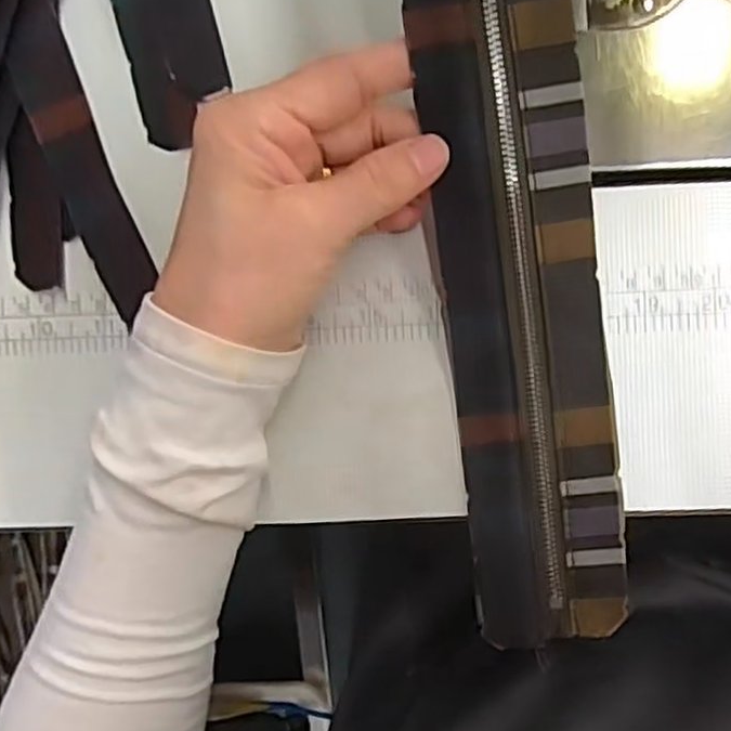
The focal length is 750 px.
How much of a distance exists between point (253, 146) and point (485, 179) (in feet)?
0.250

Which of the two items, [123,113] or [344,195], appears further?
[123,113]

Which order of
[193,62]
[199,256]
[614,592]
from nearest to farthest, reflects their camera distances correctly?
1. [199,256]
2. [614,592]
3. [193,62]

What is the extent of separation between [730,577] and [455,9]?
0.307 meters

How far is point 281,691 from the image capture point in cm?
87.2

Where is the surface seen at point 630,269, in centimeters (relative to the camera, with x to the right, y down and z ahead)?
(9.8, -3.5, 26.5)

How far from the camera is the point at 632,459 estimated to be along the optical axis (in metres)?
0.261

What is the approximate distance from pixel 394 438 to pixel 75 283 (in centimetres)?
13.6

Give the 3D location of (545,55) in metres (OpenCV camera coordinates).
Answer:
(0.059, -0.100, 0.243)

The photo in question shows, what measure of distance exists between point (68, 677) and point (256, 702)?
679mm

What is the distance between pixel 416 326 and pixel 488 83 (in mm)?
87

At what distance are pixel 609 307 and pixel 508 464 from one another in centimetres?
6.9

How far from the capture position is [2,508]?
1.033 ft

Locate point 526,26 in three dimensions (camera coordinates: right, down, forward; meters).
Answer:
(0.053, -0.107, 0.240)

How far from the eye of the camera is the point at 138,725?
261 mm

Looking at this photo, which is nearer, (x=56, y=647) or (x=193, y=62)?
(x=56, y=647)

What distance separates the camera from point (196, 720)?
11.25 inches

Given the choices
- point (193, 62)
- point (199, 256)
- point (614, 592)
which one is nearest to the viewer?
point (199, 256)

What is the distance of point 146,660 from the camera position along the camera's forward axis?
0.848 feet

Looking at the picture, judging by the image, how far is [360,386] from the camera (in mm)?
286

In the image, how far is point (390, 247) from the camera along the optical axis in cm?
28.7

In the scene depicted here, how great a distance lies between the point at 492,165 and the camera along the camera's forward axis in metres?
0.253
